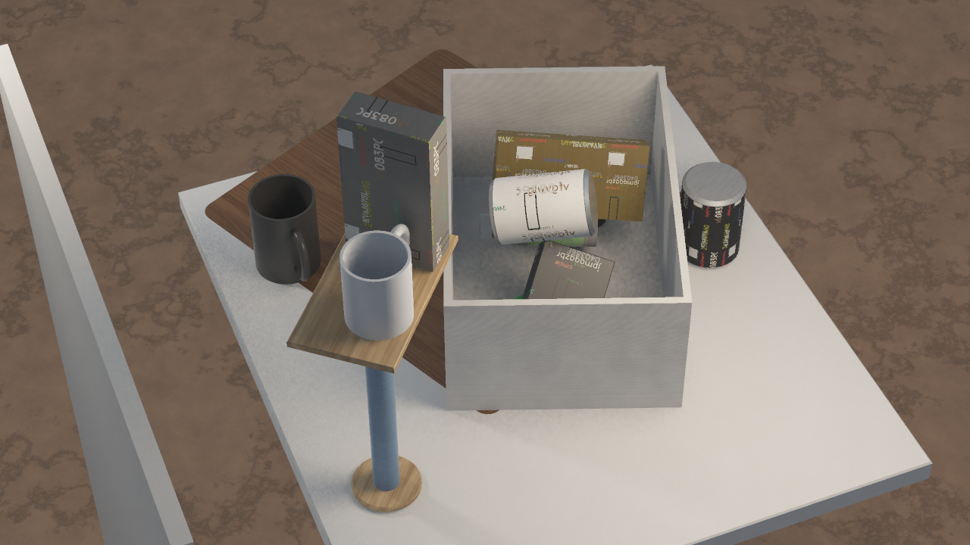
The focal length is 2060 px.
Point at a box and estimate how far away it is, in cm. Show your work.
Location: (395, 173)
Edge pixels: (341, 182), (447, 180)
Apparent span = √((447 − 341)² + (182 − 180)²) = 106 px
Physical span ≈ 10.3 cm
Distance from the camera = focal length × physical span ÷ apparent span = 2060 × 10.3 ÷ 106 = 200.2 cm
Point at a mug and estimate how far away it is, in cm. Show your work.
Location: (284, 228)
Edge pixels: (278, 174), (291, 283)
Apparent span = √((291 − 278)² + (283 − 174)²) = 110 px
Physical span ≈ 12.8 cm
Distance from the camera = focal length × physical span ÷ apparent span = 2060 × 12.8 ÷ 110 = 239.7 cm
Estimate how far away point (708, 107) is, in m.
3.926
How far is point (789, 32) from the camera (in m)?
4.079
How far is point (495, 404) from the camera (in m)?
2.266
